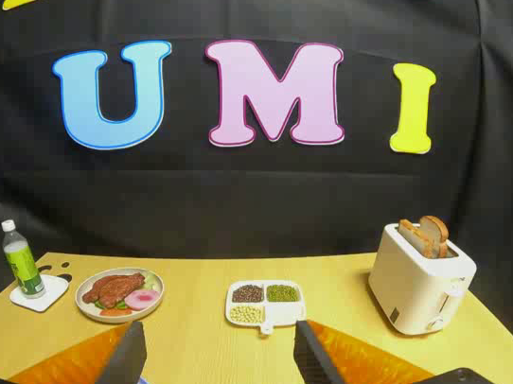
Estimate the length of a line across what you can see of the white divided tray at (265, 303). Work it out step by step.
Real size ≈ 16.4 cm
Edge pixels: (225, 306), (306, 306)
Apparent size = 306 − 225 = 81 px
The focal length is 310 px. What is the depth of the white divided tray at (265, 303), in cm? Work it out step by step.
Depth = focal length × real size / apparent size = 310 × 16.4 / 81 = 62.8 cm
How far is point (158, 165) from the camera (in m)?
0.808
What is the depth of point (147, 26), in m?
0.672
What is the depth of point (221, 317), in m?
0.590
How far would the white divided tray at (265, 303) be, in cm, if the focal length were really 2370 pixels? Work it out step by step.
Depth = focal length × real size / apparent size = 2370 × 16.4 / 81 = 479.9 cm
